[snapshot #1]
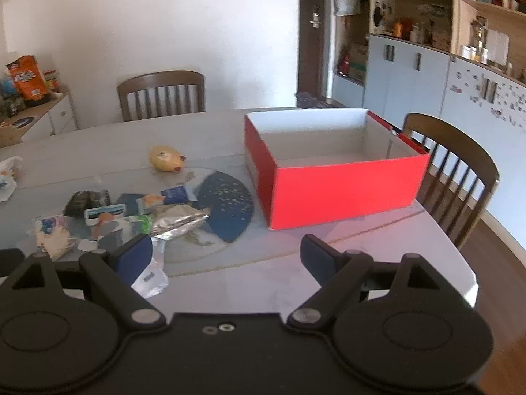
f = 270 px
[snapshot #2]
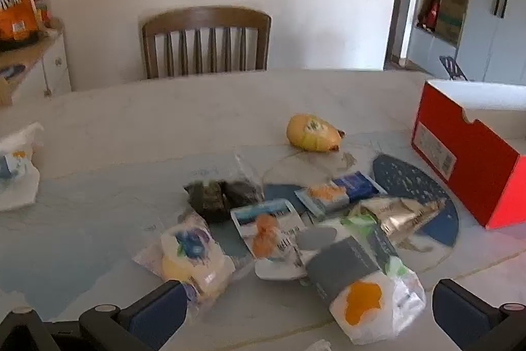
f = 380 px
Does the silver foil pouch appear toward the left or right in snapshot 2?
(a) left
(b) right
(b)
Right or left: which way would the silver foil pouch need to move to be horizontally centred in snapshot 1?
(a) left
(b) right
(b)
